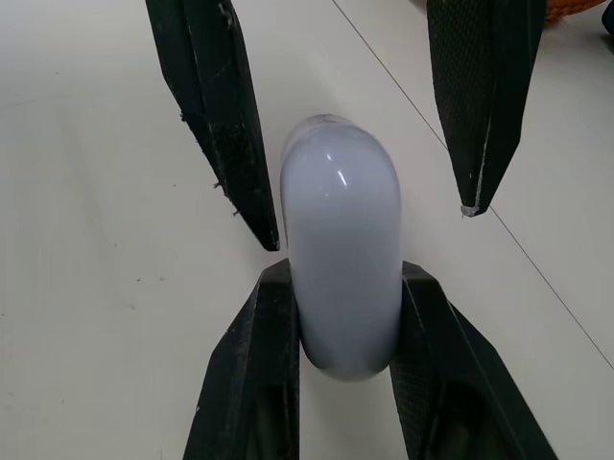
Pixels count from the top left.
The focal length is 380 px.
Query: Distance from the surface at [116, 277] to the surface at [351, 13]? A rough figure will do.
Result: 32 cm
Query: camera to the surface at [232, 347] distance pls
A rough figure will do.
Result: 6 cm
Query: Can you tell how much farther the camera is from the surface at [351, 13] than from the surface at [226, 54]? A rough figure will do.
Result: 29 cm
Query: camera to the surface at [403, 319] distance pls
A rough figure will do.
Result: 7 cm
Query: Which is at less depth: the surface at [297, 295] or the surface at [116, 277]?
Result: The surface at [297, 295]
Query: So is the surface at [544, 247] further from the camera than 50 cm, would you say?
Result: Nope
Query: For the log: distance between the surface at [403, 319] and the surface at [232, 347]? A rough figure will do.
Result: 3 cm
